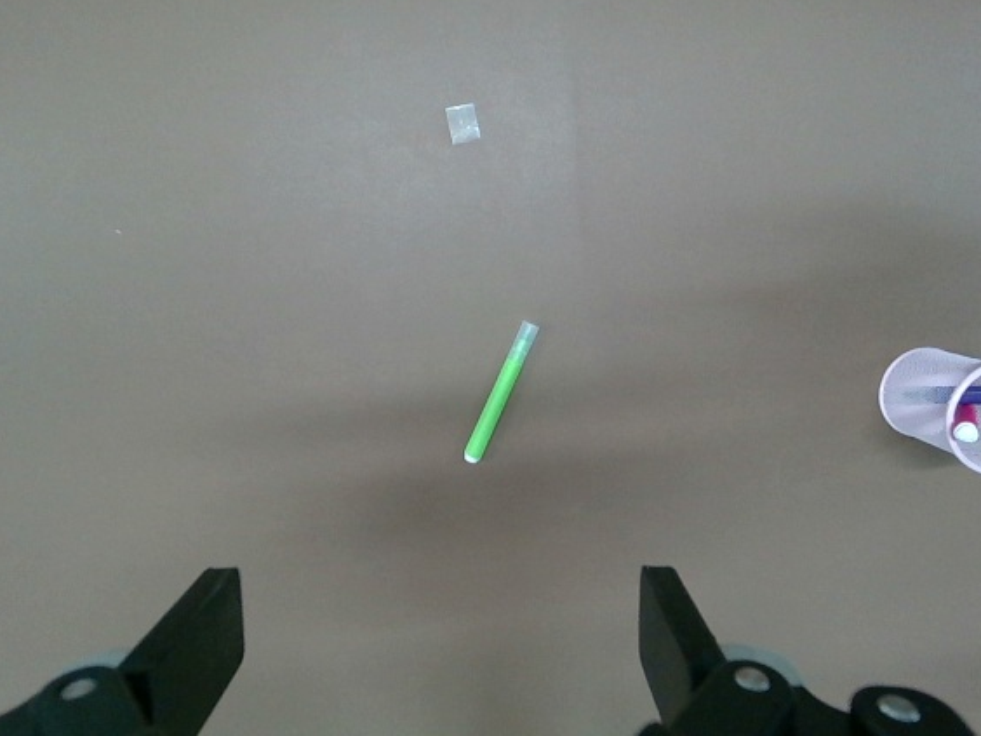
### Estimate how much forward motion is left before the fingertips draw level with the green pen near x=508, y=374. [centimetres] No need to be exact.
41

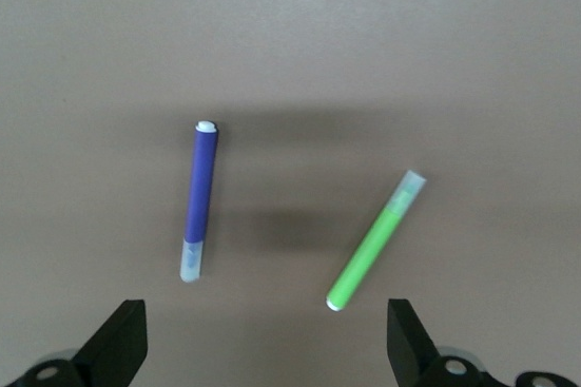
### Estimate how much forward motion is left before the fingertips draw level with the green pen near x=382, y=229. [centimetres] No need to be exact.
15

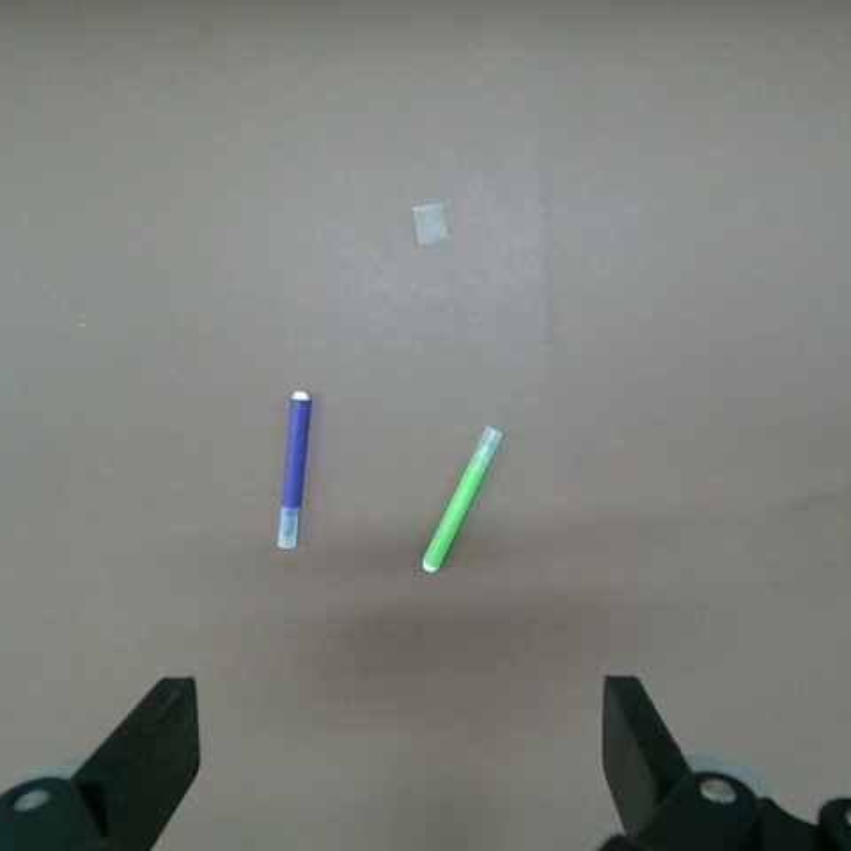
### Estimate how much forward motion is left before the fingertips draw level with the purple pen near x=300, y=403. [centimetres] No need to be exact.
41

